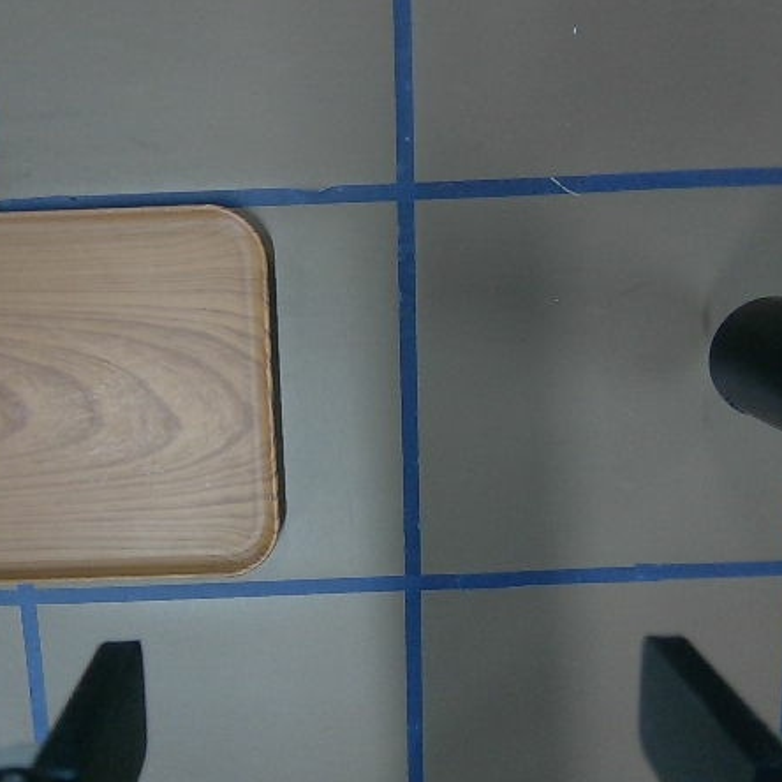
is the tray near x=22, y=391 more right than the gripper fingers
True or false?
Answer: false
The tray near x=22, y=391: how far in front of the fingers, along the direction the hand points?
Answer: 13.0in.
